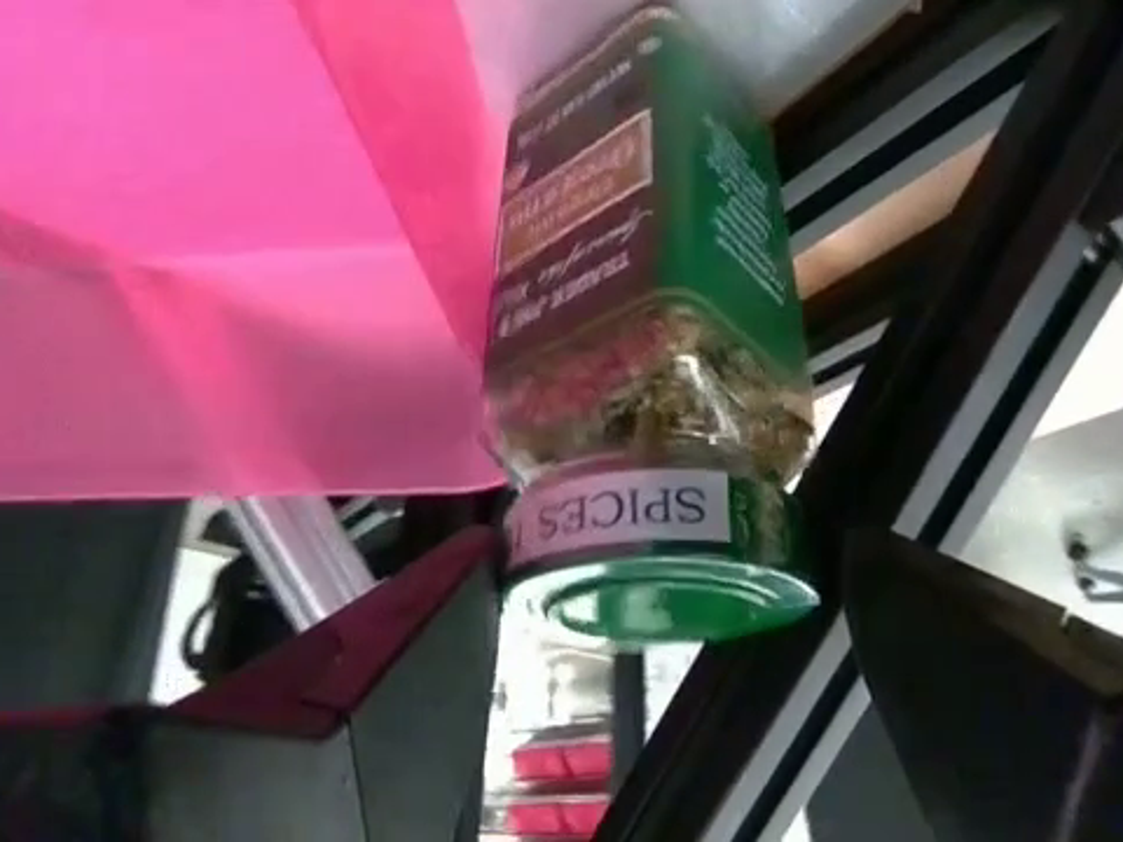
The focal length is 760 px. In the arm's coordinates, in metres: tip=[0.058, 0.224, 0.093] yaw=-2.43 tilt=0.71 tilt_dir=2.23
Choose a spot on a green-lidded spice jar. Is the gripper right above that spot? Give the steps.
Green-lidded spice jar: at (644, 305)
Going straight down, the gripper lands at: (685, 552)
Gap right in the image ≈ -0.008 m
Gap up in the image ≈ 0.028 m
Image right, in the arm's axes = (cos(yaw), sin(yaw)) = (cos(-2.43), sin(-2.43)) = (-0.757, -0.653)
Image up, in the arm's axes = (-sin(yaw), cos(yaw)) = (0.653, -0.757)
Move = gap right × image right + gap up × image up = -0.008 × (-0.757, -0.653) + 0.028 × (0.653, -0.757) = (0.024, -0.016) m
Goal = tip + move = (0.058, 0.224) + (0.024, -0.016) = (0.082, 0.208) m
Length of the move = √(0.024² + (-0.016)²) = 0.029 m
Lined up (within 0.02 m)? 0.029 ≥ 0.02, so no
